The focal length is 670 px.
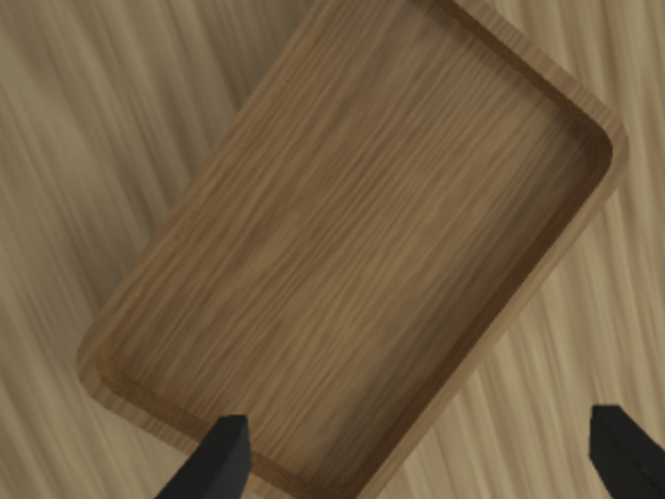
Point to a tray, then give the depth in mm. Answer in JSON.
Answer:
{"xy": [358, 235], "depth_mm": 267}

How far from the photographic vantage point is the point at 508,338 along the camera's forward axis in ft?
0.919

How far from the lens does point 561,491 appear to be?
294mm

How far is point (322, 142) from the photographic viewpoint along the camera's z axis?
0.260 meters

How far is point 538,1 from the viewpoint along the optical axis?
10.06 inches

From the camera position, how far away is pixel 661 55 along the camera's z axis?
0.260 meters
